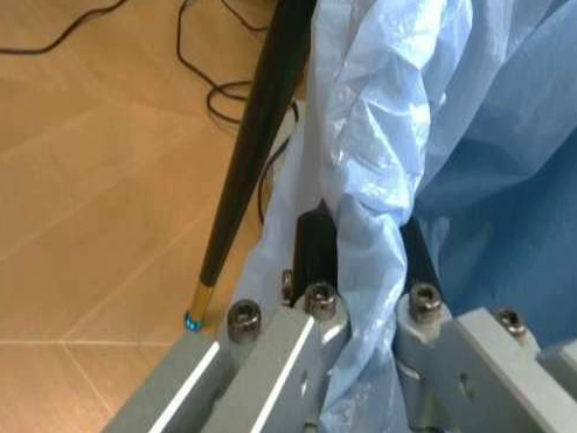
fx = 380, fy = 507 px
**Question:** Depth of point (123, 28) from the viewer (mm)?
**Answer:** About 905 mm from the camera.

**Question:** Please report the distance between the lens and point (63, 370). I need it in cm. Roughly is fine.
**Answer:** Looks like 57 cm.

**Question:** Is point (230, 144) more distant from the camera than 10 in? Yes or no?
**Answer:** yes

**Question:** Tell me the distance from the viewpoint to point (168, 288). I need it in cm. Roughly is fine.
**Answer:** Roughly 66 cm from the viewpoint.

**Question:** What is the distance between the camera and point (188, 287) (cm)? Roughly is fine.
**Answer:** It's about 68 cm away.

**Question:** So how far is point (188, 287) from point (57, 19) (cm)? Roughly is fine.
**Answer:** Best guess: 56 cm.

